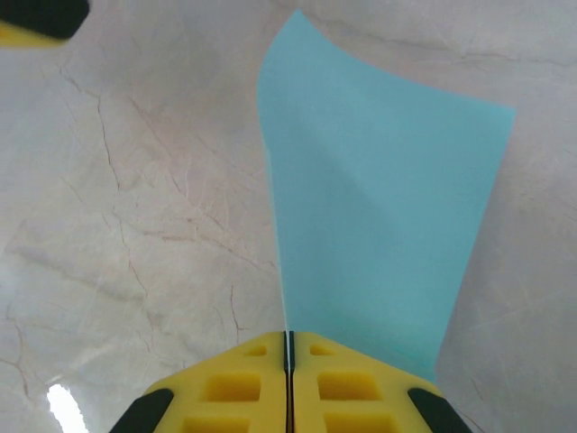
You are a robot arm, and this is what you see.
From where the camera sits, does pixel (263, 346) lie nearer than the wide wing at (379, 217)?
yes
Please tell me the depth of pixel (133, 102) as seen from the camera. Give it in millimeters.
Roughly 181 millimeters.
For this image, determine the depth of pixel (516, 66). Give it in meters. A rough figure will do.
Approximately 0.18 meters.
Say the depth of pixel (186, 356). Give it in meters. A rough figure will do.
Estimated at 0.12 meters.
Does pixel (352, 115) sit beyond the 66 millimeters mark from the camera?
yes
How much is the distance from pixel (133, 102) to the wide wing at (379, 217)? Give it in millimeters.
About 135 millimeters, straight-line.
